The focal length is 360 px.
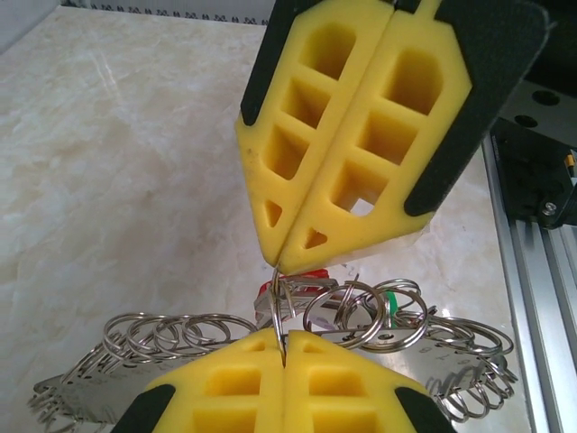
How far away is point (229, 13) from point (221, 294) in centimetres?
58.0

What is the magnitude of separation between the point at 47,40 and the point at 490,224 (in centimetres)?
69.7

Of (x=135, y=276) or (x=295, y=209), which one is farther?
(x=135, y=276)

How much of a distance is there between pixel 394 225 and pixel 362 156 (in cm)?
1.6

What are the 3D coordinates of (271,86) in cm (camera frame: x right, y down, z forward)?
(-0.2, -3.1, 8.2)

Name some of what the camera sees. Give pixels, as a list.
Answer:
- keyring (379, 316)

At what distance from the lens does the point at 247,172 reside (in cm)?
8.7

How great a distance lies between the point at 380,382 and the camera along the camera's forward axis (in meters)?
0.065

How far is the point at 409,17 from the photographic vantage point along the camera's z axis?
67 millimetres

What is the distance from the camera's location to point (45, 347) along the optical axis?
287mm

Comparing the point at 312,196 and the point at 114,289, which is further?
the point at 114,289

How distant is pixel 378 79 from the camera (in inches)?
2.78

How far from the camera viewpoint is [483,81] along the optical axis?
0.203 feet

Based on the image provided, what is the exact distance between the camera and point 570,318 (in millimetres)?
299

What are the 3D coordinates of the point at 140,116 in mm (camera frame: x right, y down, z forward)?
(-184, -133, 457)

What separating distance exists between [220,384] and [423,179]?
0.058 m

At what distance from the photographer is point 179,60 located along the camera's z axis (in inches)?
20.99
